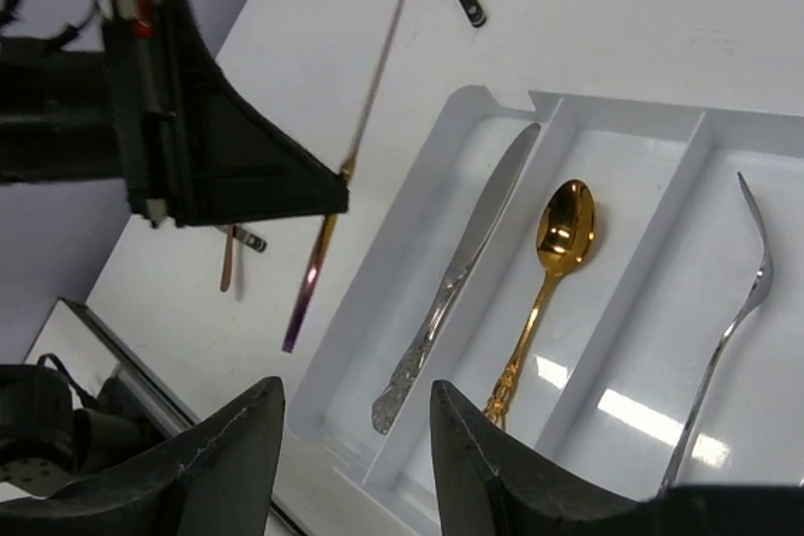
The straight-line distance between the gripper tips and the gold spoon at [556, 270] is 0.211 m.
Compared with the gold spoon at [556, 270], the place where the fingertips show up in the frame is lower.
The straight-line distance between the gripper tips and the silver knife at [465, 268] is 0.233 m.
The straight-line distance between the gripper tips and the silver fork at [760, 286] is 0.220 m.
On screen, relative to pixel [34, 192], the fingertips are lower.
